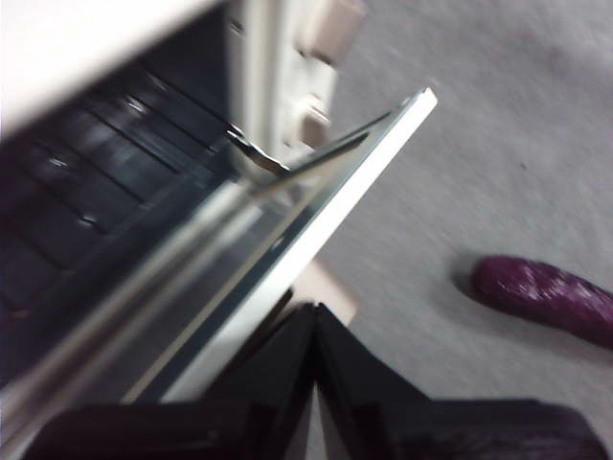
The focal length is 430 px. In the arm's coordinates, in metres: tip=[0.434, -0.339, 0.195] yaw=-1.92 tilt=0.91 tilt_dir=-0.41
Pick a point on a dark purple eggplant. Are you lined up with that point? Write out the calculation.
Dark purple eggplant: at (531, 289)
Spot straight below the gripper: (296, 425)
Error right in the image: about 0.154 m
Error up in the image: about 0.080 m
Image right, in the arm's axes = (cos(yaw), sin(yaw)) = (cos(-1.92), sin(-1.92)) = (-0.342, -0.940)
Image up, in the arm's axes = (-sin(yaw), cos(yaw)) = (0.940, -0.342)
Move = error right * image right + error up * image up = 0.154 * (-0.342, -0.940) + 0.080 * (0.940, -0.342) = (0.023, -0.172) m
Target = tip + move = (0.434, -0.339) + (0.023, -0.172) = (0.457, -0.511) m
Length of the move = sqrt(0.023^2 + (-0.172)^2) = 0.174 m
Lined up (within 0.02 m)? 0.174 >= 0.02, so no
